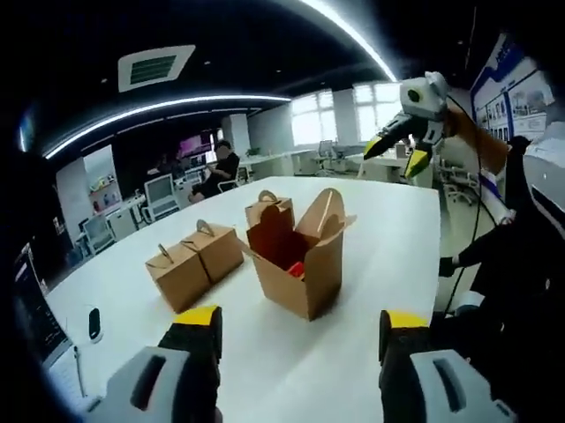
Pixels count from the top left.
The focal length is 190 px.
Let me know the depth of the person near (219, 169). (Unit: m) Approximately 2.349 meters.
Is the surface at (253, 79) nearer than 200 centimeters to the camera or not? Nope.
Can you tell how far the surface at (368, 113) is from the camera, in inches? Approximately 148.7 inches.
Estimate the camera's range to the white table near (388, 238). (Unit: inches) Approximately 16.3 inches.
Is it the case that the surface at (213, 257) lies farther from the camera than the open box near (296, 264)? Yep.
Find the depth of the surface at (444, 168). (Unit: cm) Approximately 275.3 centimeters.
